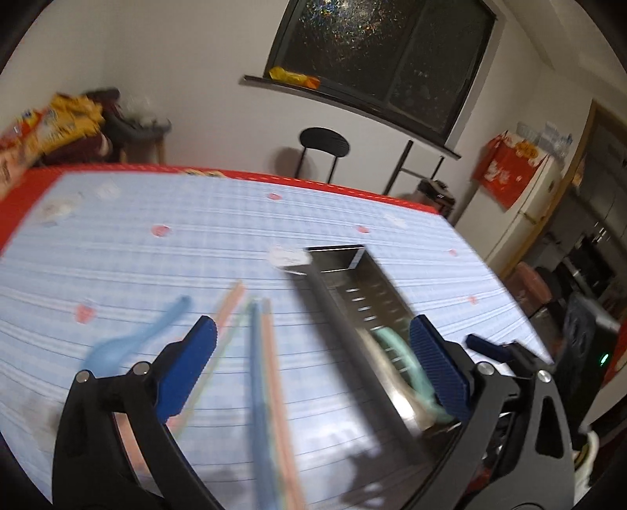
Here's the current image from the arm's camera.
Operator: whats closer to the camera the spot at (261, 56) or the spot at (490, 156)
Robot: The spot at (261, 56)
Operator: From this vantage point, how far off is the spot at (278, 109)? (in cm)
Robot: 102.8 centimetres
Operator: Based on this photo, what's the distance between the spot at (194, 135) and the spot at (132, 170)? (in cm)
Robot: 75.1 centimetres
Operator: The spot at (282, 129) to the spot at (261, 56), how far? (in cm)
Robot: 40.5 centimetres
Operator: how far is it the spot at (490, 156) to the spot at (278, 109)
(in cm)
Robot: 164.0 centimetres
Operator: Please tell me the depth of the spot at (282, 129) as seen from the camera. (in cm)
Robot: 110.7 centimetres
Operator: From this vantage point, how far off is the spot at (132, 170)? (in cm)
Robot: 37.7 centimetres
